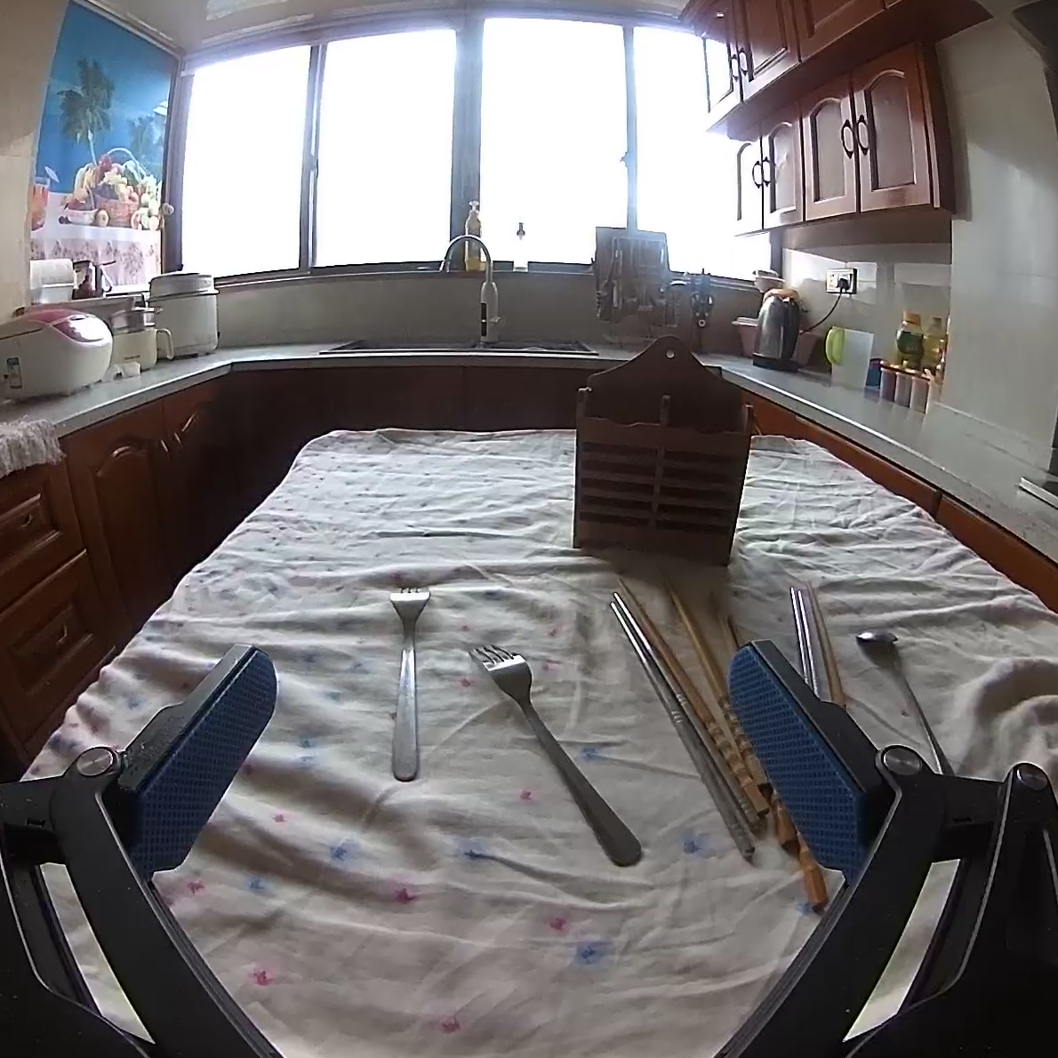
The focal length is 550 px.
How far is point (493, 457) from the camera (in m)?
0.724
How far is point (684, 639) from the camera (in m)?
0.348
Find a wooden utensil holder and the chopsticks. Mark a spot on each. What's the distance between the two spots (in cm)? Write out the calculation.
Wooden utensil holder: at (660, 475), depth: about 44.2 cm
Chopsticks: at (691, 706), depth: about 28.3 cm
Offset in the image plane: about 13.8 cm
Depth offset = 44.2 - 28.3 = 15.9 cm
Total distance = sqrt(offset in the image plane^2 + depth offset^2) = sqrt(13.8^2 + 15.9^2) = 21.1 cm
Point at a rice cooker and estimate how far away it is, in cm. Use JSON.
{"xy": [51, 355], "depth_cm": 95.7}
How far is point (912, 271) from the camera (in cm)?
116.1
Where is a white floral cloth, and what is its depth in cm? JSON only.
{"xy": [437, 901], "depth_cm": 17.0}
